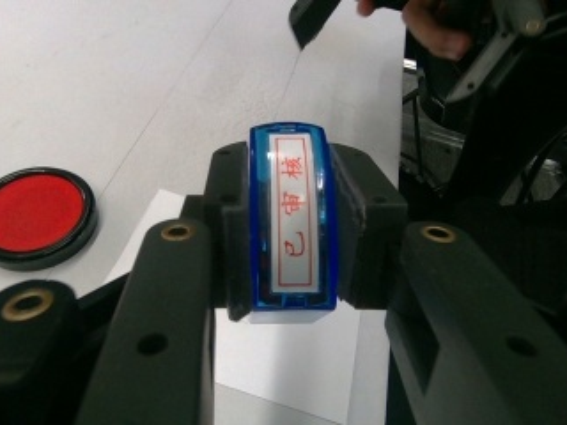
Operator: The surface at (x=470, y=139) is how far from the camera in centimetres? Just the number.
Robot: 42.1
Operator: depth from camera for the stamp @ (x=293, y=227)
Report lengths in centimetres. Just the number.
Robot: 8.9
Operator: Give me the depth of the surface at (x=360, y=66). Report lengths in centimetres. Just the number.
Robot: 39.0
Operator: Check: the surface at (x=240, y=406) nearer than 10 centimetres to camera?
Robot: No.
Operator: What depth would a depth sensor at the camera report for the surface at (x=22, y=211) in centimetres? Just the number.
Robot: 21.7
